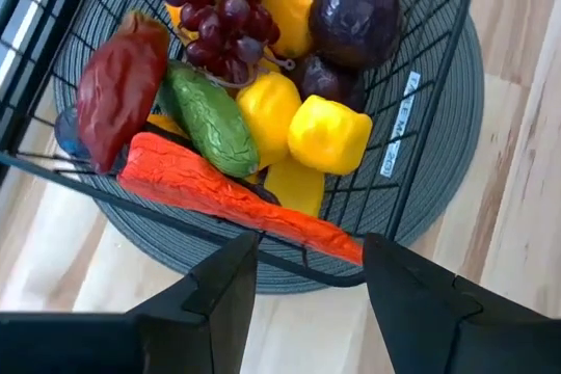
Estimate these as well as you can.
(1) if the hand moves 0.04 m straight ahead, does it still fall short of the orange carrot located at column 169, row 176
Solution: Yes.
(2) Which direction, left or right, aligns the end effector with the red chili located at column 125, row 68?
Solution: Should be left.
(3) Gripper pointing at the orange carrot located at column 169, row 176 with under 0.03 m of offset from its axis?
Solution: No.
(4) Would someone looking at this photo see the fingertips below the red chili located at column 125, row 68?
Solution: Yes.
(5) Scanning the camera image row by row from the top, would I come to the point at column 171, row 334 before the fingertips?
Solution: No.
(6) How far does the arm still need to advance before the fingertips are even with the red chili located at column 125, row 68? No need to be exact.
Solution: The red chili located at column 125, row 68 is 0.10 m ahead.
